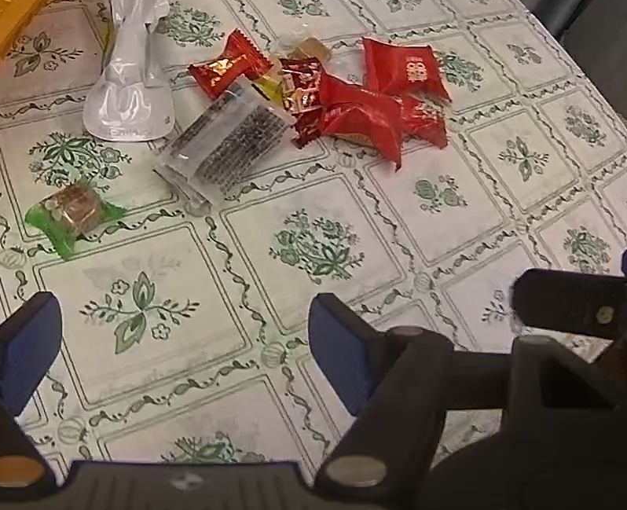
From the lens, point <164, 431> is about 24.7 centimeters away.
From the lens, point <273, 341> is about 28.6 centimeters away.
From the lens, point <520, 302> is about 18.7 centimeters away.
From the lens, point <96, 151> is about 29.6 centimeters away.
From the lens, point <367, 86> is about 39.2 centimeters away.
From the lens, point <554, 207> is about 40.9 centimeters away.
